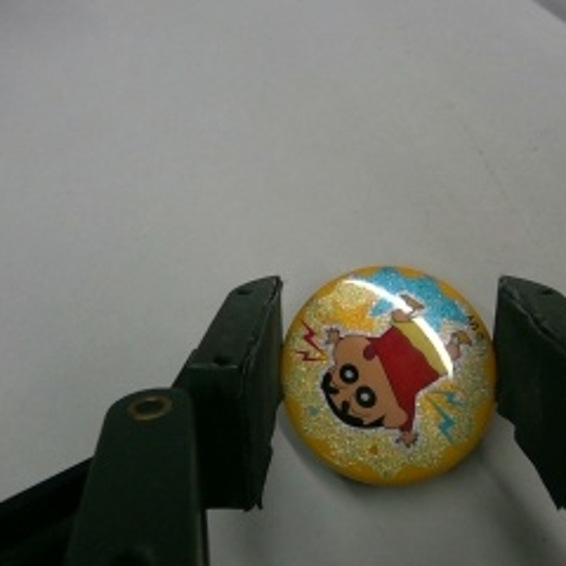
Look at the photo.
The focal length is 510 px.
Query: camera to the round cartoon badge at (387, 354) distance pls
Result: 89 millimetres.
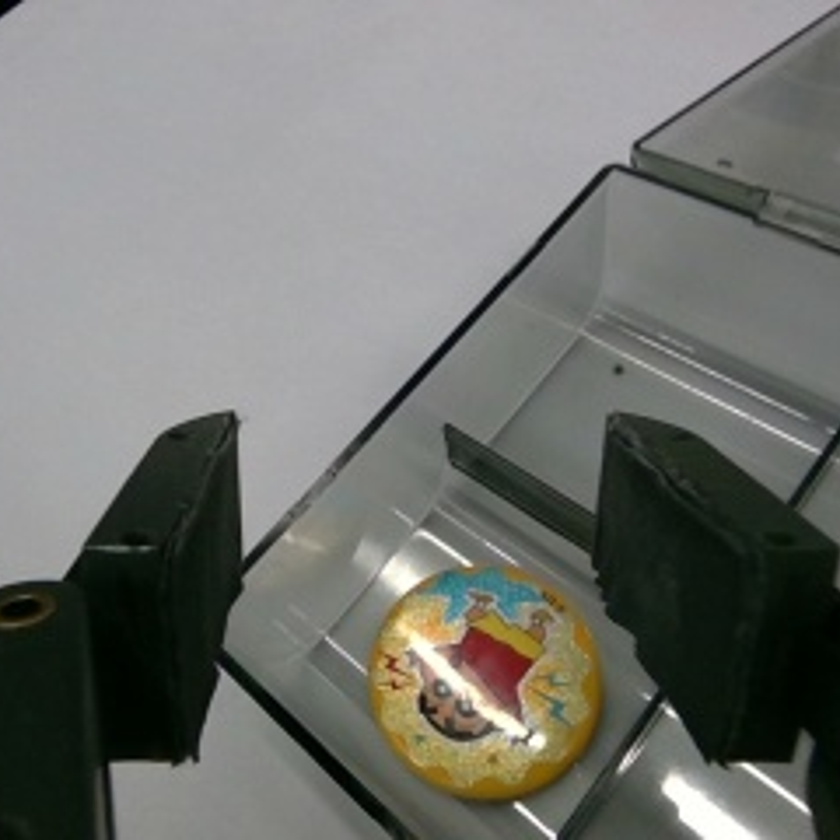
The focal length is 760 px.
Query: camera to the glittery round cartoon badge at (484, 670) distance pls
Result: 144 millimetres.
